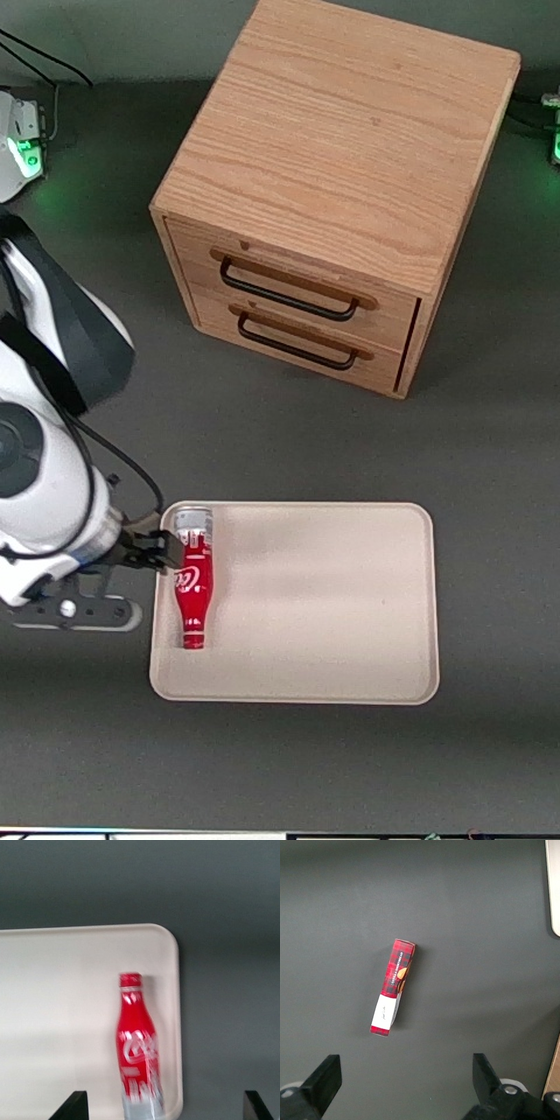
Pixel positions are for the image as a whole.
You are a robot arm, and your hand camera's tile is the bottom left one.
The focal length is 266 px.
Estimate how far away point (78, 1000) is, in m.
0.369
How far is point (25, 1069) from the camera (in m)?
0.375
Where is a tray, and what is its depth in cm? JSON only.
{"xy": [40, 1011], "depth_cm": 37.1}
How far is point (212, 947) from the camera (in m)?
0.361
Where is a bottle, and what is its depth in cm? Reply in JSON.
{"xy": [136, 1046], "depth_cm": 32.4}
